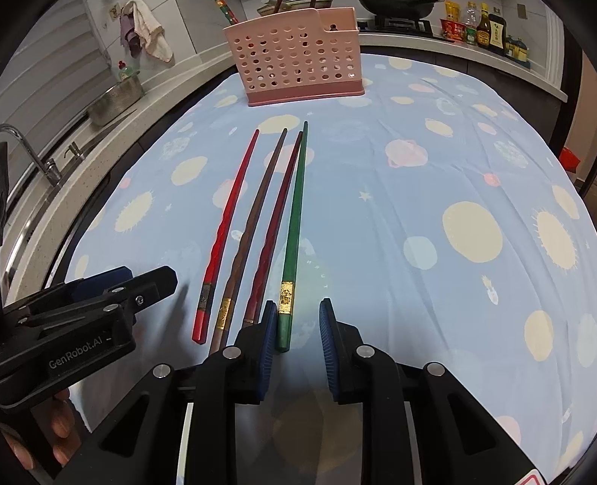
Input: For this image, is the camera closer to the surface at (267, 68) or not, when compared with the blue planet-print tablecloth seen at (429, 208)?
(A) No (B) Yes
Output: (A) No
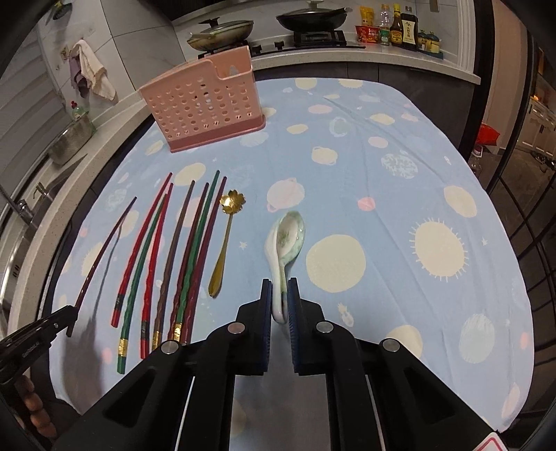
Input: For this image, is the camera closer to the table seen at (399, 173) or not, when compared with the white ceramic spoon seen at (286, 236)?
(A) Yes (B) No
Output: (B) No
